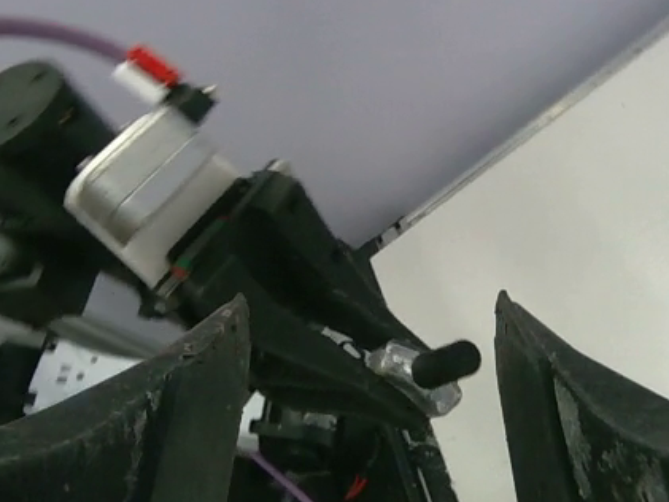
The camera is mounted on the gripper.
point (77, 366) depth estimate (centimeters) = 53.6
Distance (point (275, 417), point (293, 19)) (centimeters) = 38.6
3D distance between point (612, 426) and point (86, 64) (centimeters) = 64.9
